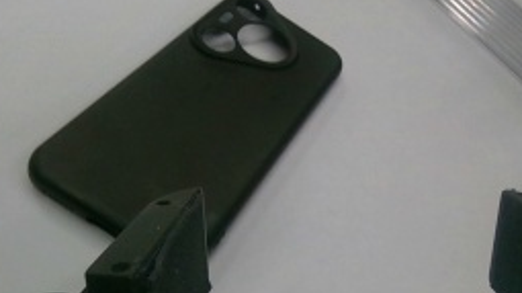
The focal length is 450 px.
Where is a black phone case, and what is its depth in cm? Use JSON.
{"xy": [191, 126], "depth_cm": 20.0}
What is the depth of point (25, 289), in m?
0.154
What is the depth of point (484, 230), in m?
0.246
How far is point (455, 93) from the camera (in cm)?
29.8
